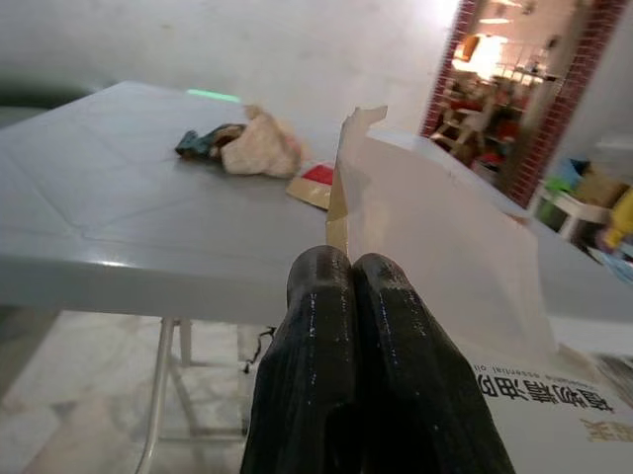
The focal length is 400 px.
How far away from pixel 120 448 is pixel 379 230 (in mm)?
1004

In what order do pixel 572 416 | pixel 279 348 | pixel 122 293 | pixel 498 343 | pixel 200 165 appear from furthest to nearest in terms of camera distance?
pixel 200 165, pixel 122 293, pixel 498 343, pixel 572 416, pixel 279 348

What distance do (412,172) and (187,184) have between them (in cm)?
32.7

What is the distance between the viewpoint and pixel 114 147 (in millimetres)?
498

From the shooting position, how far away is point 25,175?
1.240 ft

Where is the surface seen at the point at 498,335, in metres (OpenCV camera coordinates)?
(0.067, 0.037, 0.148)

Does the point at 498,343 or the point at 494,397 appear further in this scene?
the point at 498,343

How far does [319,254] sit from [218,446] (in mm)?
994

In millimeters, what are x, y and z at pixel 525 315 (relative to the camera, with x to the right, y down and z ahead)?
(82, 32, 159)

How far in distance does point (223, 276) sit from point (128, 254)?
0.232ft

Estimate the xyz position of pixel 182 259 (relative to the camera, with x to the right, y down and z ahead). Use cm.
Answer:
(-10.1, 1.9, 29.9)

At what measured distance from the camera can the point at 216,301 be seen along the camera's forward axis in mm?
284

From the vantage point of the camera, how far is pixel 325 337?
0.063 metres

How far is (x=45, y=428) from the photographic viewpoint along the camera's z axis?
2.956 ft

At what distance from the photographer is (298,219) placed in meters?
0.404

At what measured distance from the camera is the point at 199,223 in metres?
0.357

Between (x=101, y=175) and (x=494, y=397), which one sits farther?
(x=101, y=175)

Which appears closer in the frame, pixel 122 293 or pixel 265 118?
pixel 122 293

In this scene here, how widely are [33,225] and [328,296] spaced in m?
0.315

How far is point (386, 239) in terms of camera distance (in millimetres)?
135

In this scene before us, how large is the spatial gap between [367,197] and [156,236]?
23.5 centimetres

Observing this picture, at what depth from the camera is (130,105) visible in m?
0.724

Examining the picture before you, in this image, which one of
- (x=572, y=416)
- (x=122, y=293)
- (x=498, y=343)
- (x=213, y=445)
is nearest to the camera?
(x=572, y=416)
